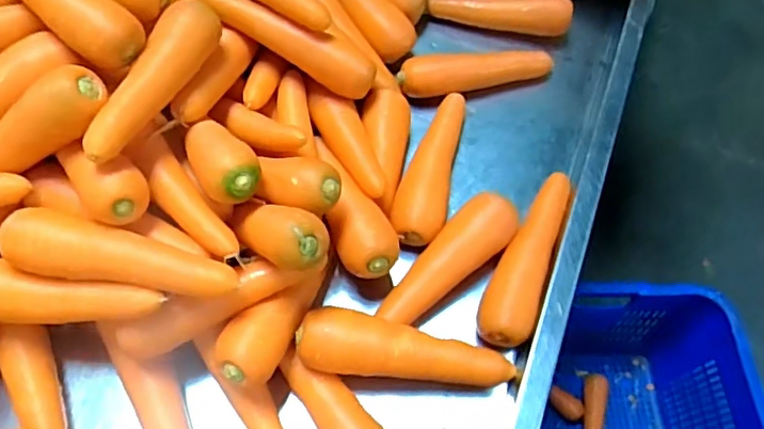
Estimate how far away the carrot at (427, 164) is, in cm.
58.8
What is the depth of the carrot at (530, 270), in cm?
54.9
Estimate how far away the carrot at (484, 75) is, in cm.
65.4
